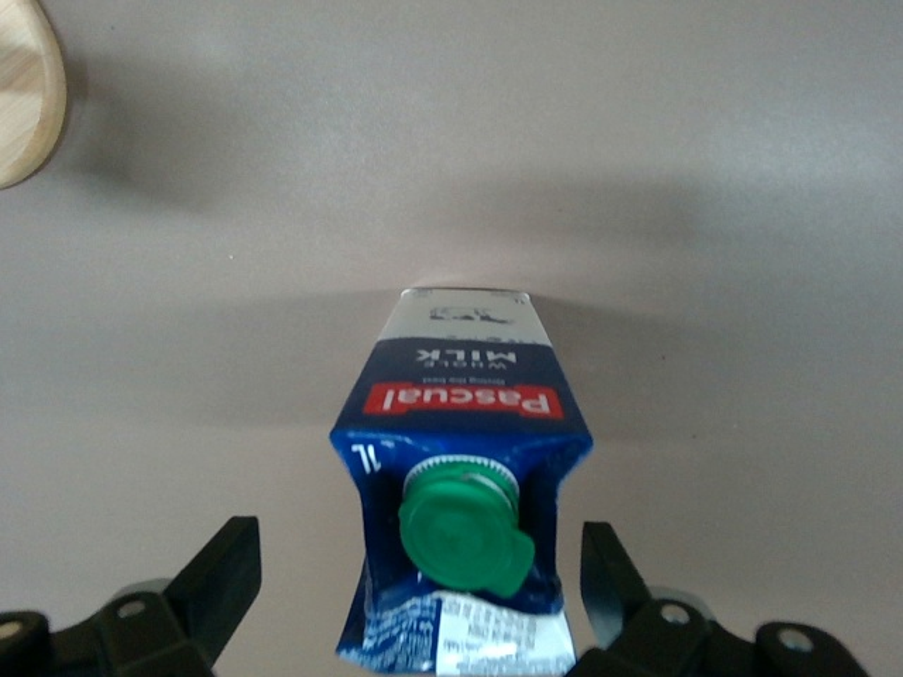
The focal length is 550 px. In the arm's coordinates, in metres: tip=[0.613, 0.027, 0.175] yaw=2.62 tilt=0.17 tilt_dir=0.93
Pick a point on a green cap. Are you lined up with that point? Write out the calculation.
Green cap: at (462, 539)
Going straight down, the gripper lands at: (421, 551)
Offset right in the image ≈ 0.013 m
Offset up in the image ≈ 0.020 m
Image right, in the arm's axes = (cos(yaw), sin(yaw)) = (cos(2.62), sin(2.62)) = (-0.867, 0.498)
Image up, in the arm's axes = (-sin(yaw), cos(yaw)) = (-0.498, -0.867)
Move = offset right × image right + offset up × image up = 0.013 × (-0.867, 0.498) + 0.020 × (-0.498, -0.867) = (-0.021, -0.011) m
Target = tip + move = (0.613, 0.027) + (-0.021, -0.011) = (0.592, 0.016) m
Length of the move = √((-0.021)² + (-0.011)²) = 0.024 m
Lined up (within 0.02 m)? 0.024 ≥ 0.02, so no
